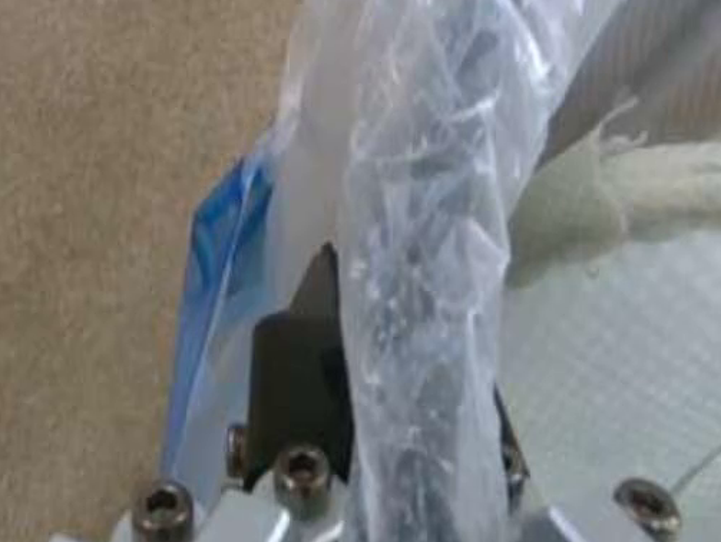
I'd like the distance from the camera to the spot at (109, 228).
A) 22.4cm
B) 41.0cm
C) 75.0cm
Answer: B) 41.0cm
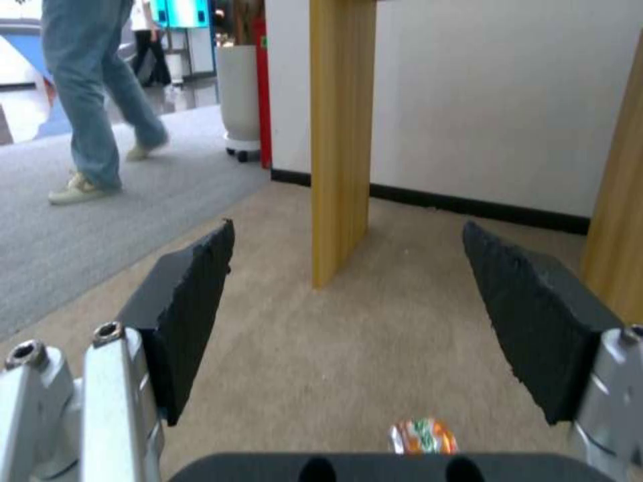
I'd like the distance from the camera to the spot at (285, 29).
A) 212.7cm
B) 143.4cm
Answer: B) 143.4cm
